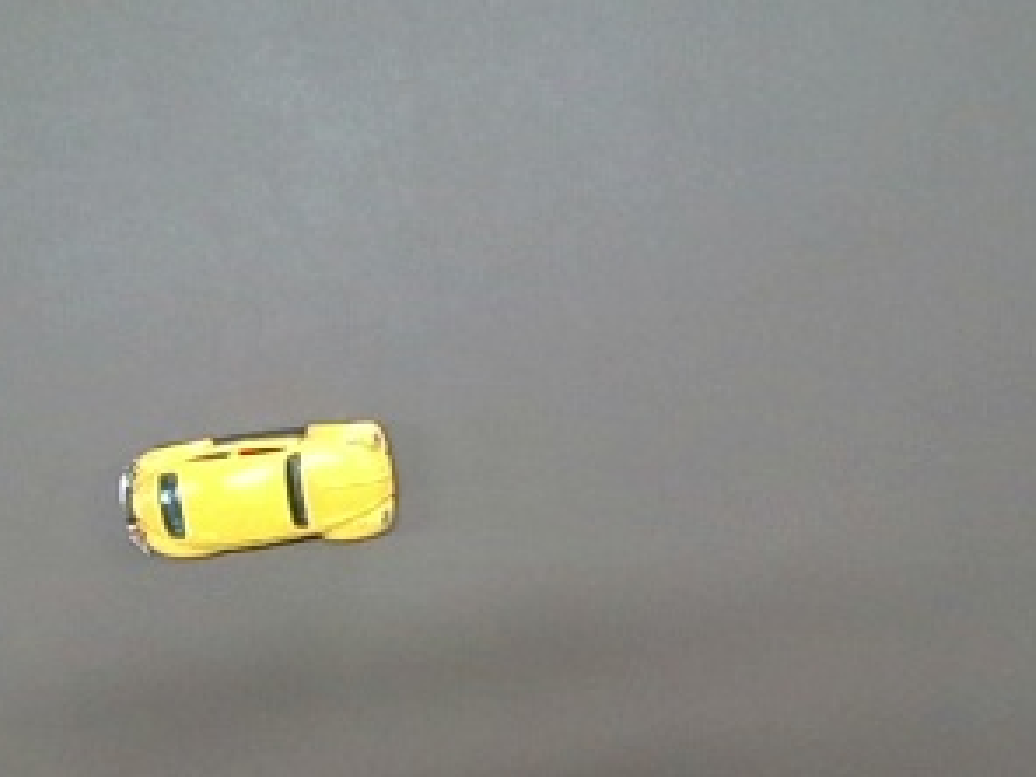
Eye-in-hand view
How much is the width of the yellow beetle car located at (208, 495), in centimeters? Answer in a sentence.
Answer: Measured across, the yellow beetle car located at (208, 495) comes to 4.3 cm.
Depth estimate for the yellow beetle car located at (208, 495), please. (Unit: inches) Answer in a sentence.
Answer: The z-distance from the camera to the yellow beetle car located at (208, 495) is 20.9 in.
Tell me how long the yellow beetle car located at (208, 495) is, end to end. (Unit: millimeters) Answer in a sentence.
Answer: The maximum extent of the yellow beetle car located at (208, 495) is roughly 108 mm.
